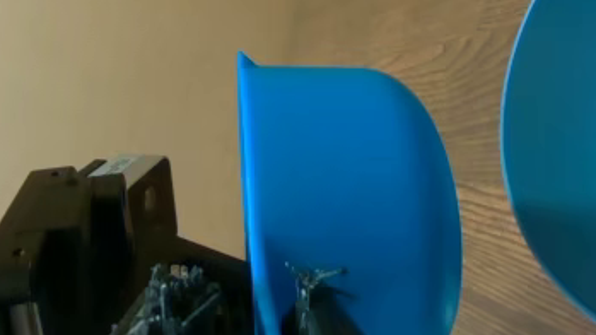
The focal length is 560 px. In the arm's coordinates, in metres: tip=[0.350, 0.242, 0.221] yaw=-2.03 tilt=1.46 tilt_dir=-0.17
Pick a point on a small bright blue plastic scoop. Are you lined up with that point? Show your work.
Small bright blue plastic scoop: at (366, 205)
Where the gripper would land, going straight down: right of the image
Offset right in the image ≈ 0.007 m (measured parallel to the ground, though from here the point appears left of the landing spot)
Offset up in the image ≈ 0.021 m
Image right, in the arm's axes = (cos(yaw), sin(yaw)) = (cos(-2.03), sin(-2.03)) = (-0.443, -0.896)
Image up, in the arm's axes = (-sin(yaw), cos(yaw)) = (0.896, -0.443)
Move = offset right × image right + offset up × image up = 0.007 × (-0.443, -0.896) + 0.021 × (0.896, -0.443) = (0.016, -0.016) m
Goal = tip + move = (0.350, 0.242) + (0.016, -0.016) = (0.366, 0.226) m
Distance to move = √(0.016² + (-0.016)²) = 0.023 m
Lined up (within 0.02 m)? 0.023 ≥ 0.02, so no
